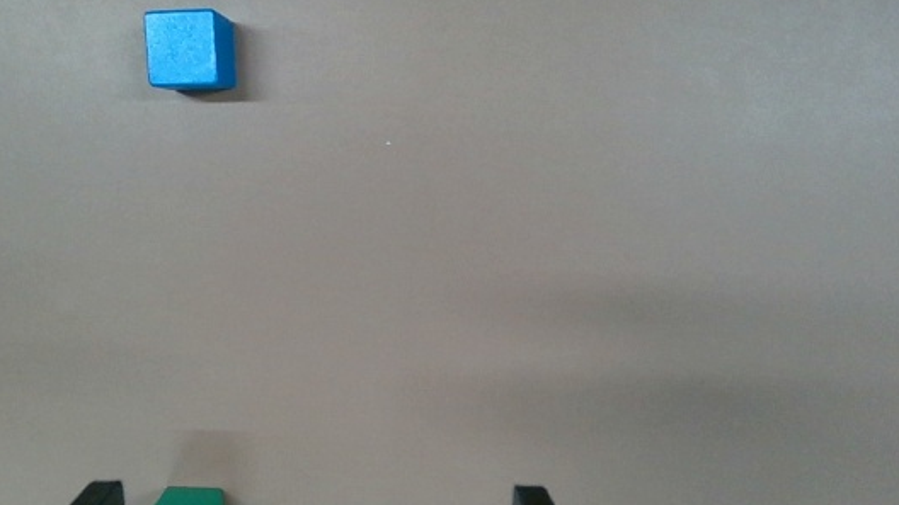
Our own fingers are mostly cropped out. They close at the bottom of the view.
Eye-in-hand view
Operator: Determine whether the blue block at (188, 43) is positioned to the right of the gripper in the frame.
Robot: nope
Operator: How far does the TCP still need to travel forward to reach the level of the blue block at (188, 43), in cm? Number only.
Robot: 30.4
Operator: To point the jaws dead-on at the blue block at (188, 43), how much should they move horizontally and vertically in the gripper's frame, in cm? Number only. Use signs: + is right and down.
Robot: [-10.9, -17.5]
